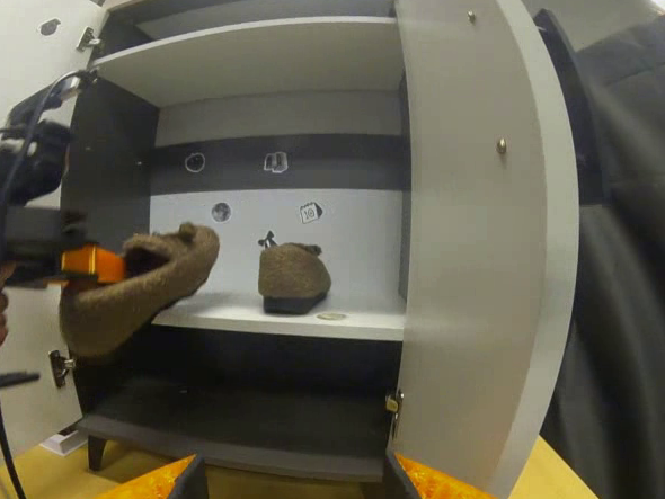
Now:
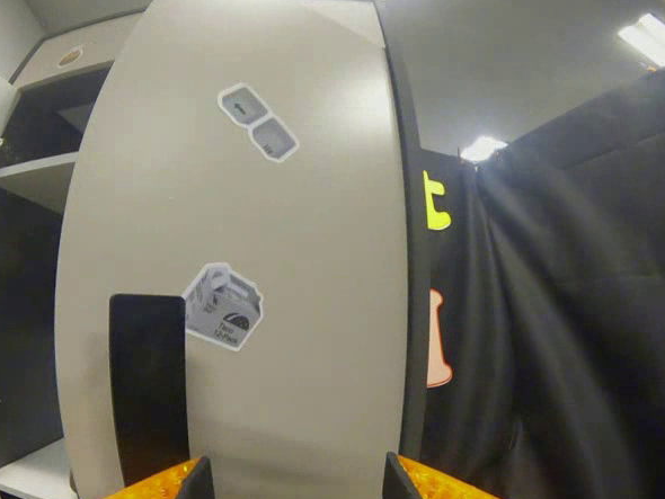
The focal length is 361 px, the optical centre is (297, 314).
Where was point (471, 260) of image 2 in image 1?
hidden
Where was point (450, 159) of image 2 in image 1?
hidden
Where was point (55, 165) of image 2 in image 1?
[153, 50]
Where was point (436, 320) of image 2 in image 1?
hidden
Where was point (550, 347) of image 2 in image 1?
[603, 247]
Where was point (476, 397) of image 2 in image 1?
hidden
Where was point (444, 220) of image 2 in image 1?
hidden
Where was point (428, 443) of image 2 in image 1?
hidden
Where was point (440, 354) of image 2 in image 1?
hidden
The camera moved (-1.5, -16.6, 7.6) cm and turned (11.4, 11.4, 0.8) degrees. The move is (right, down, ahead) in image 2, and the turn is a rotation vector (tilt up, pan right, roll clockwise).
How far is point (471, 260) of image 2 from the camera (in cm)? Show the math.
Match in image 1: hidden, so can't triangulate
Depth by eye ≈ 112.8 cm
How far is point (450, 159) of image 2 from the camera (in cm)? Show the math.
Match in image 1: hidden, so can't triangulate
Depth by eye ≈ 131.0 cm
